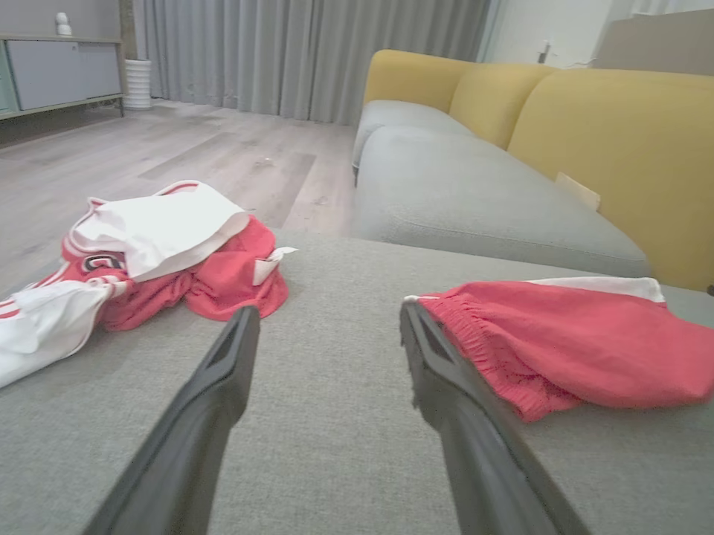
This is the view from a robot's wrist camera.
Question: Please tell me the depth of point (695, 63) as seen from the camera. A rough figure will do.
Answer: 114 cm

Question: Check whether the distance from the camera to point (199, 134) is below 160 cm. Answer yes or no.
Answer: No

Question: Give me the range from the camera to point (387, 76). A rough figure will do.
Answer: 270 cm

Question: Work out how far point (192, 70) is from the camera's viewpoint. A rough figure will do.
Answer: 344 cm

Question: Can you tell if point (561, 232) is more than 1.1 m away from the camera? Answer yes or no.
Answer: No

